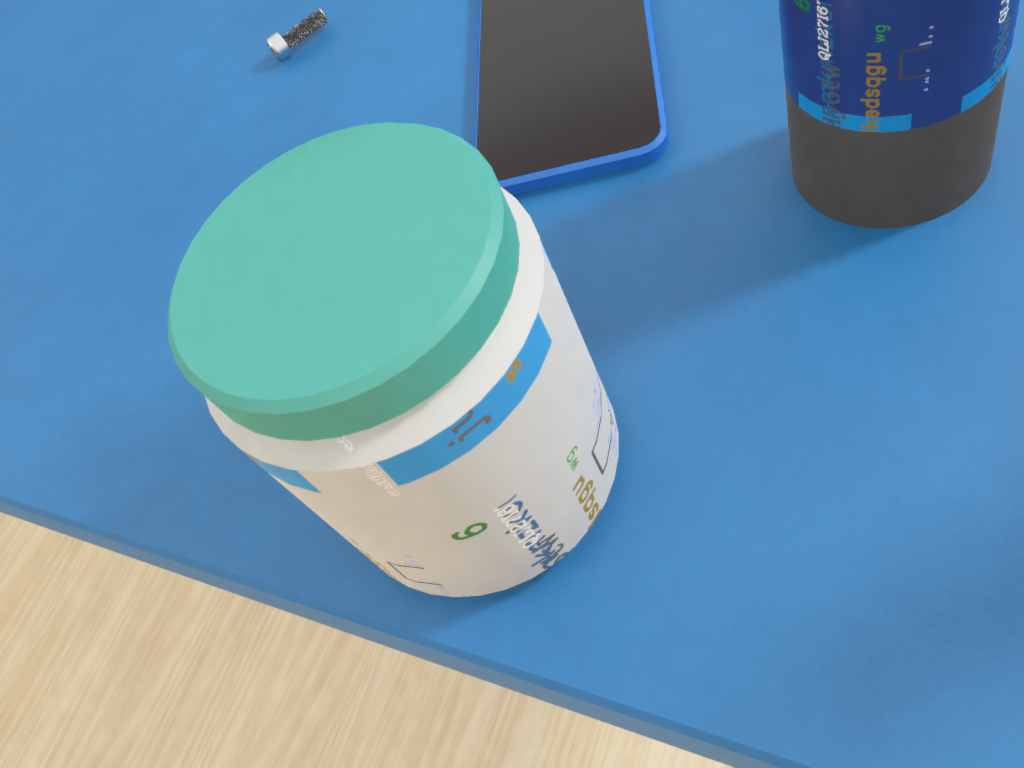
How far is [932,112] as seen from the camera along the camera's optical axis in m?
0.24

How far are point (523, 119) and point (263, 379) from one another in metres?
0.20

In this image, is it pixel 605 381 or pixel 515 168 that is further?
pixel 515 168

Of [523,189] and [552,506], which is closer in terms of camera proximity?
[552,506]

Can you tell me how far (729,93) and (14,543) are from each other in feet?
5.18

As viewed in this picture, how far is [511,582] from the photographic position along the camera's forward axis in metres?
0.24

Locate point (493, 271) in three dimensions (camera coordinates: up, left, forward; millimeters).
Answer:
(22, 4, 176)

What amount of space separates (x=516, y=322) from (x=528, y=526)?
0.199 ft

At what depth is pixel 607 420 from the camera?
0.24m

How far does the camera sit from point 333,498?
0.647ft

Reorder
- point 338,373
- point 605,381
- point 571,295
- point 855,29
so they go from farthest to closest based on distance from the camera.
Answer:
point 571,295 → point 605,381 → point 855,29 → point 338,373

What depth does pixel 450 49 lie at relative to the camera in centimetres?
39.5

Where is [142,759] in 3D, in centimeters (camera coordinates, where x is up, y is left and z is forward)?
(-52.5, 51.6, 124.4)

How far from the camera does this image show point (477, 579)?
0.24 metres

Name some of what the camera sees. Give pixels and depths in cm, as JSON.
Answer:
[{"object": "bolt", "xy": [295, 35], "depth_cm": 42.7}]

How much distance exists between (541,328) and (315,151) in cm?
7.0

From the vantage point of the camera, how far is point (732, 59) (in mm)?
336

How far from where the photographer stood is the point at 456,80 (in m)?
0.38
